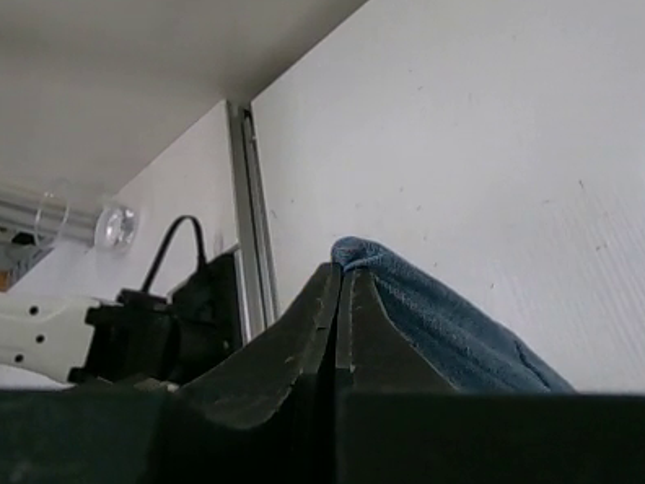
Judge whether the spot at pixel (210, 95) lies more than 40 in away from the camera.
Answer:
no
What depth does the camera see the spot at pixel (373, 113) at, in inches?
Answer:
roughly 22.5 in
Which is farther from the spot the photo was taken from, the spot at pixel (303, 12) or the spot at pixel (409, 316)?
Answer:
the spot at pixel (303, 12)
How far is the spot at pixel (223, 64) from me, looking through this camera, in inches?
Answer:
roughly 27.6 in
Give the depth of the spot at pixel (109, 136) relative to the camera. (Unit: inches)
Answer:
roughly 30.9 in
